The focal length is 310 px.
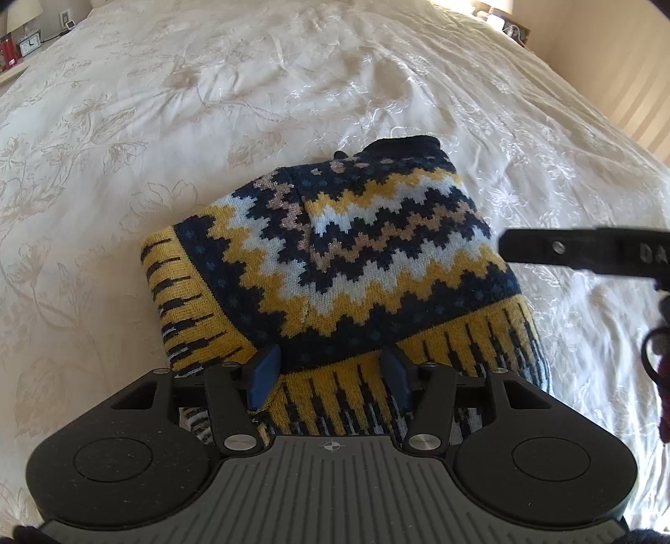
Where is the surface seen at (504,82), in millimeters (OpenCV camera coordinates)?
(373, -424, 496)

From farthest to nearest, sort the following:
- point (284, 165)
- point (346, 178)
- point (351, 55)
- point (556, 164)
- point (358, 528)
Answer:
point (351, 55) > point (556, 164) > point (284, 165) > point (346, 178) > point (358, 528)

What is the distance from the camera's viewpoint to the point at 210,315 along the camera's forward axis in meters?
0.15

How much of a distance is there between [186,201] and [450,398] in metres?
0.21

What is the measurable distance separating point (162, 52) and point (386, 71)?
0.35 meters

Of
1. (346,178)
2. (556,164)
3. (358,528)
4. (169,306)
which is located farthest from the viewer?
(556,164)

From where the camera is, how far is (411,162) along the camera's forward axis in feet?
0.64

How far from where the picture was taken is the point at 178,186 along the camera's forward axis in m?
0.21

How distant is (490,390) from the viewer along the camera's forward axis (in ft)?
0.26

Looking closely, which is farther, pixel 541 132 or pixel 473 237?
pixel 541 132

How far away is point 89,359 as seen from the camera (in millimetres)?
142

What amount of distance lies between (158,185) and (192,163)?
0.03 meters

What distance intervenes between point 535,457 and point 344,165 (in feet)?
0.62

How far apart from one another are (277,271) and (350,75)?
33.9 centimetres

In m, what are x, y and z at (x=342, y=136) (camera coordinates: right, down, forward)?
(0.011, -0.135, 0.273)

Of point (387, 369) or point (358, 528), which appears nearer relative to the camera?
point (358, 528)

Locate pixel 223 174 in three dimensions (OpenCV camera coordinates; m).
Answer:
(-0.084, -0.081, 0.224)

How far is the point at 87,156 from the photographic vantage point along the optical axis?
0.694 feet

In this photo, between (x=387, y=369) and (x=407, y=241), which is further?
(x=407, y=241)

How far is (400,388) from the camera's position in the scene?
0.335 ft

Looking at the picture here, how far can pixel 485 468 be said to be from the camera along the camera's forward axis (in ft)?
0.16

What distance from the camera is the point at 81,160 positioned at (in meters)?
0.21

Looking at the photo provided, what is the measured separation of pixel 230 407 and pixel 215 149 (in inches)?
9.01
